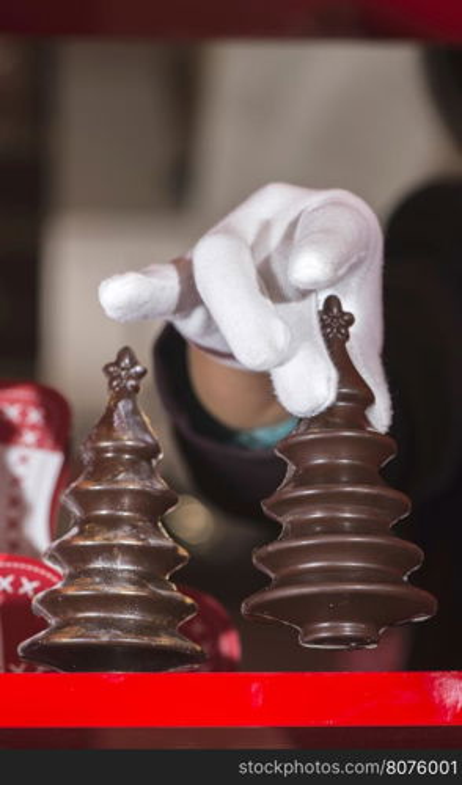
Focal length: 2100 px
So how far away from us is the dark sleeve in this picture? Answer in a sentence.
The depth of the dark sleeve is 1066 millimetres.
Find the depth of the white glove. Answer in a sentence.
The distance from the camera to the white glove comes out to 880 millimetres.
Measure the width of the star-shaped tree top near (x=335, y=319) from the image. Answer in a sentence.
The star-shaped tree top near (x=335, y=319) is approximately 13 millimetres in width.
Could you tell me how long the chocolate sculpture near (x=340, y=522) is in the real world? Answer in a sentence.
At full length, the chocolate sculpture near (x=340, y=522) measures close to 136 millimetres.
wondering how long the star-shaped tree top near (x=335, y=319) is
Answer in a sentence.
The longest measurement of the star-shaped tree top near (x=335, y=319) is around 19 millimetres.
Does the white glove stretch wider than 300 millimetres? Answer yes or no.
no
